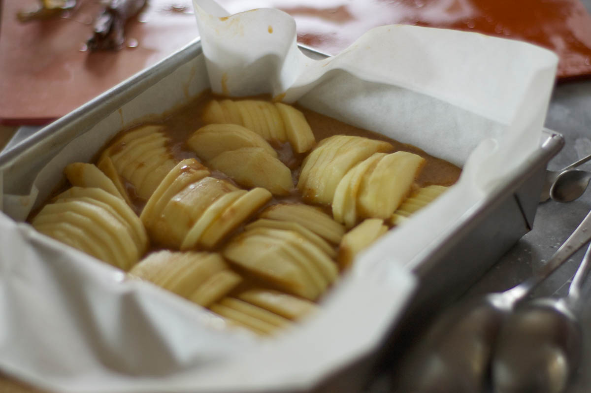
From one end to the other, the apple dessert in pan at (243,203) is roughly 24.4 centimetres.
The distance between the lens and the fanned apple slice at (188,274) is 45.1 centimetres.
